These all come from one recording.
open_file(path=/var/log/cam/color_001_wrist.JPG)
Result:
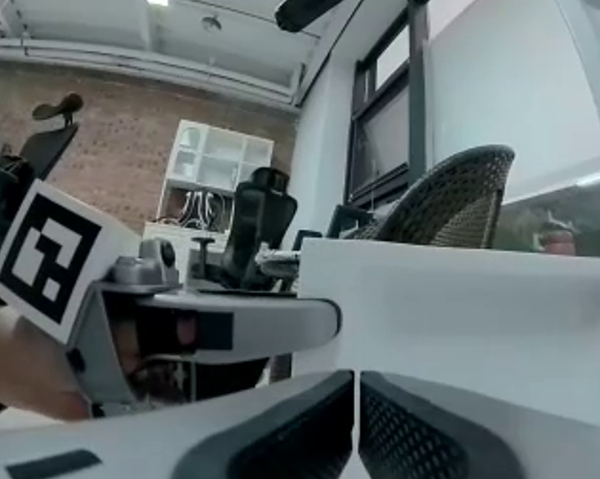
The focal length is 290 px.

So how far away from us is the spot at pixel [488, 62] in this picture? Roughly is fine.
It's roughly 108 cm from the lens.
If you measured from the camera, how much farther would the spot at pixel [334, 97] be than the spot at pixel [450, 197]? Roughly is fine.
It's 215 cm farther away.
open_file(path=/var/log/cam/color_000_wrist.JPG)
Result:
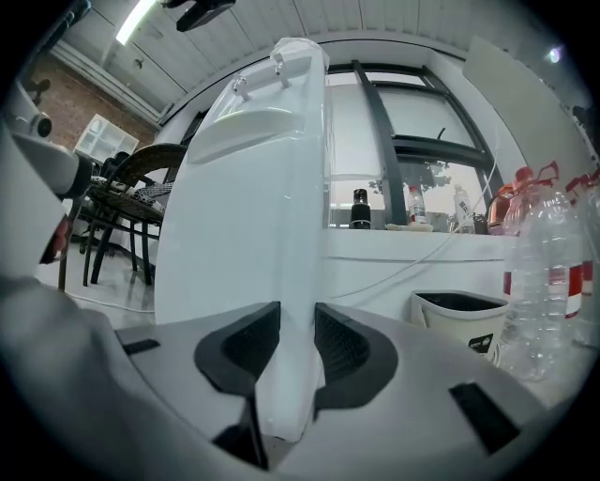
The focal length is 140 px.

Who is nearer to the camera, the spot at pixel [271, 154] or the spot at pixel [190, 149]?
I'd say the spot at pixel [271, 154].
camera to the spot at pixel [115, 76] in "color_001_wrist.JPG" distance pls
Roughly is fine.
About 304 cm from the camera.
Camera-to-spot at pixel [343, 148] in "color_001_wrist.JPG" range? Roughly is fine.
The camera is 246 cm from the spot at pixel [343, 148] in "color_001_wrist.JPG".
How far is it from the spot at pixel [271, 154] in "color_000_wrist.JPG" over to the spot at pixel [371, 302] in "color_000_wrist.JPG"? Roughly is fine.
It's about 43 cm.
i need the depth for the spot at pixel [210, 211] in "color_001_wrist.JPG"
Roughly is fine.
Maybe 257 cm.
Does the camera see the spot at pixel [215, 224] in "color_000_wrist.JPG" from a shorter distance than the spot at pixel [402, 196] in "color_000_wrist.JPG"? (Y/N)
Y
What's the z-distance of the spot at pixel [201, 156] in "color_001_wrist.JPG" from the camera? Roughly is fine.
It's 294 cm away.
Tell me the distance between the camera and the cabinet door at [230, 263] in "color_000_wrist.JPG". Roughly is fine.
Depth: 14 cm.
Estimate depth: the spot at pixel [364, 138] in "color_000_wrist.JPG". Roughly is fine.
It's roughly 83 cm from the lens.
